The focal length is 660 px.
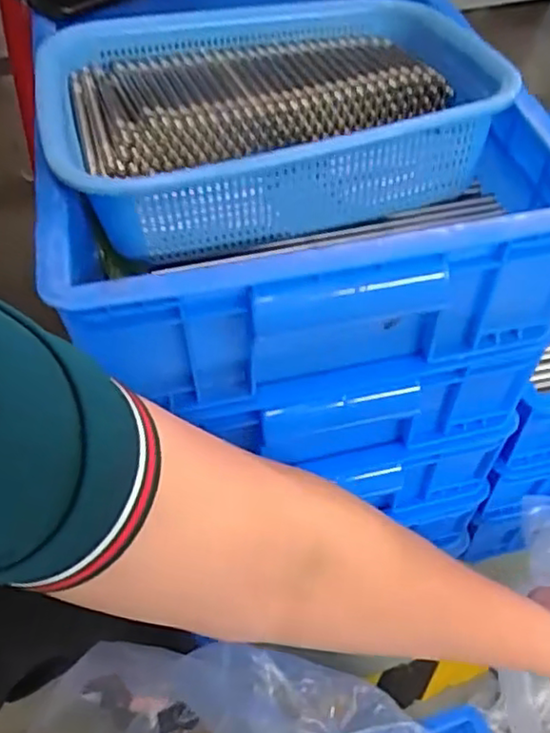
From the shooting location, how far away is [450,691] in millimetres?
652

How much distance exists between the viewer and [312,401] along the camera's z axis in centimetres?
42.2

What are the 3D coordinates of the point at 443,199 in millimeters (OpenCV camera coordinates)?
(114, -112, 441)

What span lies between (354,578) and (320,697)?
9.26 inches

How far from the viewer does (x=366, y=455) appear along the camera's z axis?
493 millimetres

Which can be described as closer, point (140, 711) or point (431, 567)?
point (431, 567)

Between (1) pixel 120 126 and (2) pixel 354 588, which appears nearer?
(2) pixel 354 588

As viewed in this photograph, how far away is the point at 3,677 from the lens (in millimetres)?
352

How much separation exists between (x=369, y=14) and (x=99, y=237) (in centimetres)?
27.8

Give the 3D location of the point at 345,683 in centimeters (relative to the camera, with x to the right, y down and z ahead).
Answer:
(6.0, 26.2, 52.9)

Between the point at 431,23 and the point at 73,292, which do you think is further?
the point at 431,23

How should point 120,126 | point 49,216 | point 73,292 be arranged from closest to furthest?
1. point 73,292
2. point 49,216
3. point 120,126

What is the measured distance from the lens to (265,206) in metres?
0.385

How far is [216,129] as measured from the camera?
0.435 m

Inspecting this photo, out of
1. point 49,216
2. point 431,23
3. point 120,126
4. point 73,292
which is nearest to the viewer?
point 73,292

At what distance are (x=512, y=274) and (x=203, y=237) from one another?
0.181 metres

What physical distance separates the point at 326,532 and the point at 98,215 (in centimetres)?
22.3

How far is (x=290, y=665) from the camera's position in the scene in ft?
1.751

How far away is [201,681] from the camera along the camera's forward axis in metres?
0.409

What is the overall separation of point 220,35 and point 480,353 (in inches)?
11.54

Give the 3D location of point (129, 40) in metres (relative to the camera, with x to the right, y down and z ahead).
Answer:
(-0.098, -0.222, 0.468)

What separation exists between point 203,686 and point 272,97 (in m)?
0.385

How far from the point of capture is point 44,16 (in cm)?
47.8
